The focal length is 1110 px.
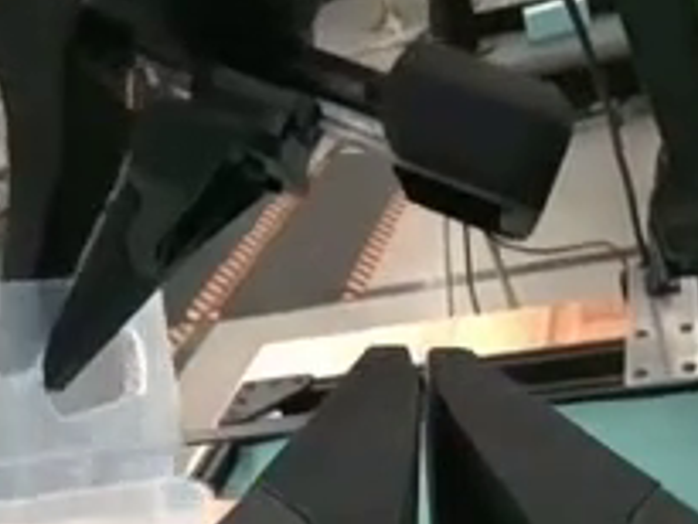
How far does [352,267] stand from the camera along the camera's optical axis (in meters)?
3.27

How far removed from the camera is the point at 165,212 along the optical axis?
0.25m

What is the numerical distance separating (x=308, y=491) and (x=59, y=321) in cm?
19.5

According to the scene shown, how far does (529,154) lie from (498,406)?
150 mm

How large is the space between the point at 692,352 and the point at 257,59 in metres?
0.55

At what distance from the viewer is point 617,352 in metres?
0.78

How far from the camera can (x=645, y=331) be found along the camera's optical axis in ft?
2.50

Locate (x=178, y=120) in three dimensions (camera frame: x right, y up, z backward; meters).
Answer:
(-0.038, 0.032, -0.245)

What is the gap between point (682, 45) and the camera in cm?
57.4

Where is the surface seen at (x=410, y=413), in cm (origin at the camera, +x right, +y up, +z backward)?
(0.5, -1.2, -8.8)

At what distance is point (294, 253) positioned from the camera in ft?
11.52

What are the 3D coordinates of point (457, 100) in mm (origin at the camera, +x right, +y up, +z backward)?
(23, 35, -234)

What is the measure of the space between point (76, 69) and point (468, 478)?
0.642 ft

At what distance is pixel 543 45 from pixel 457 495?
1.02 metres

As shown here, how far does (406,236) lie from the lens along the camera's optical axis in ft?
11.18

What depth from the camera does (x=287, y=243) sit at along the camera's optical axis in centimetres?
363.6

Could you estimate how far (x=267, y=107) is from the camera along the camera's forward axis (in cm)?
24.6
